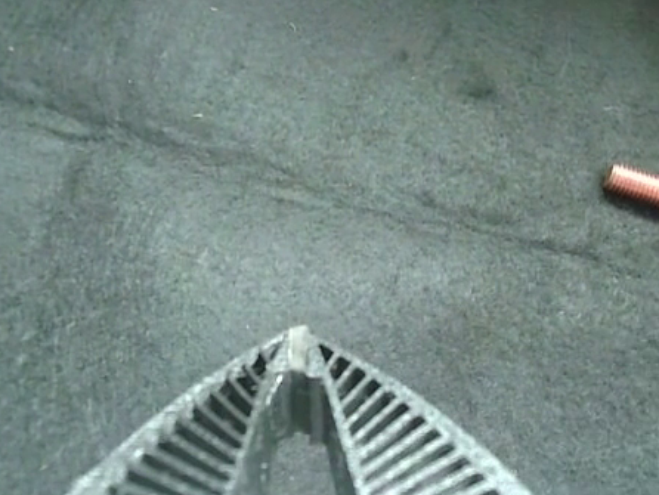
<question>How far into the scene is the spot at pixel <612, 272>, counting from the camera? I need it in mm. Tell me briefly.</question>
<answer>Estimated at 199 mm.</answer>
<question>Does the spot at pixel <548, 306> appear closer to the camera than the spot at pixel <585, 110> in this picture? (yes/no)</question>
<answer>yes</answer>
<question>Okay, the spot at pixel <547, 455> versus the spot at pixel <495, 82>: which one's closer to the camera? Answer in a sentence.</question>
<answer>The spot at pixel <547, 455> is the nearer one.</answer>
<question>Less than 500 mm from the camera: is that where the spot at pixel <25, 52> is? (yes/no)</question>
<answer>yes</answer>
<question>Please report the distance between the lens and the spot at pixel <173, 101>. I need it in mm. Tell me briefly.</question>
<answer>Maybe 204 mm.</answer>
